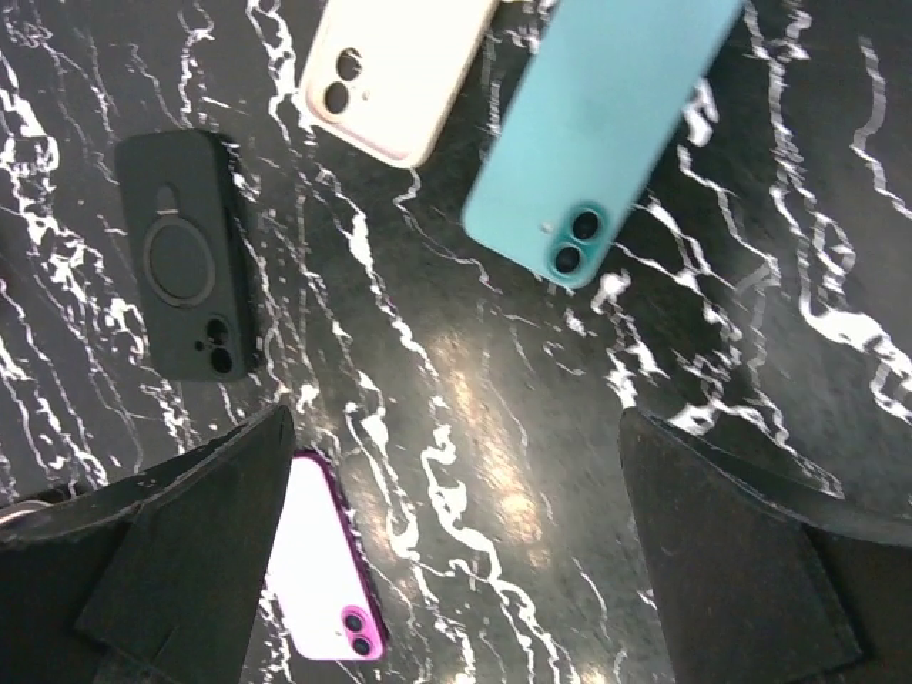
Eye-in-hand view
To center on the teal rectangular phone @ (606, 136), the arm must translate right.
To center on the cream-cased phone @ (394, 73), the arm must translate left.
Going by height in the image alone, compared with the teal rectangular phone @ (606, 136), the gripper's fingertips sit lower.
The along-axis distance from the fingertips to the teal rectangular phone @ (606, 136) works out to 15 cm.
